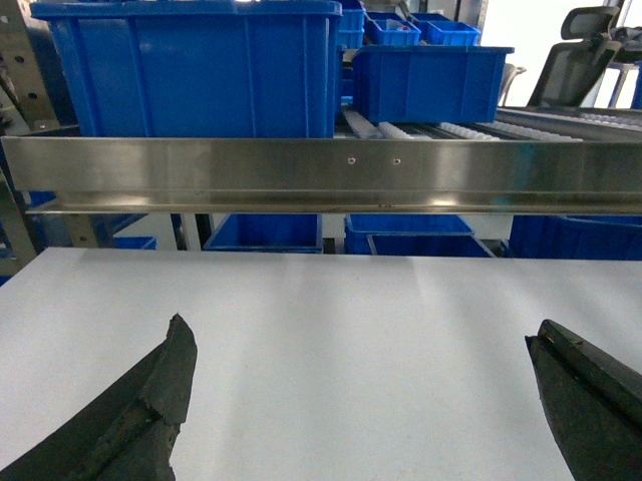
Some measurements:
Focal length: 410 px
> is the spot at (44, 53) nearer to camera compared to the larger blue crate near (192, 65)
(yes/no)
No
> Say the depth of the spot at (129, 283). (in m) Tell me briefly.
The camera is 0.551 m from the spot at (129, 283).
> What's the distance to the spot at (105, 182) from the camera position (m)? Tell me briefly.
Approximately 0.528 m.
